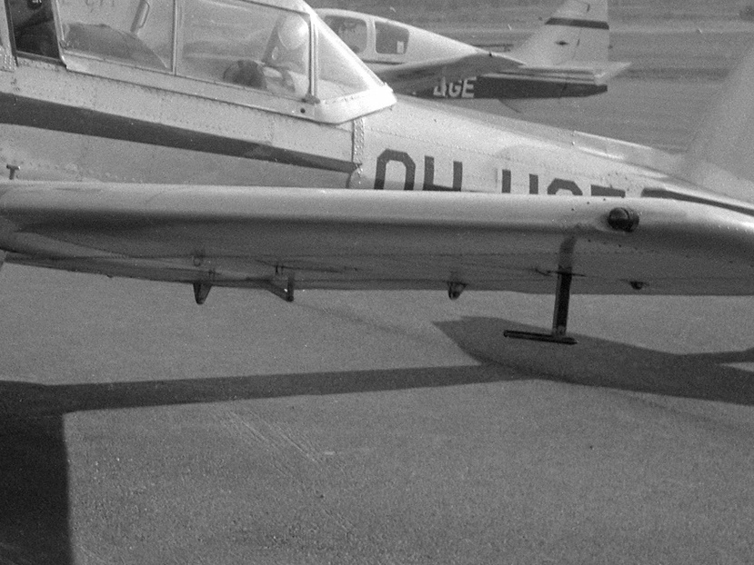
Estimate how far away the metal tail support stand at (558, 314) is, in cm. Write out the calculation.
Edge pixels: (558, 271), (558, 344)
Actual size ≈ 24.4 cm
Apparent size = 344 − 271 = 73 px
Focal length ≈ 1360 px
Distance from the camera = focal length × actual size ÷ apparent size = 1360 × 24.4 ÷ 73 = 454.6 cm
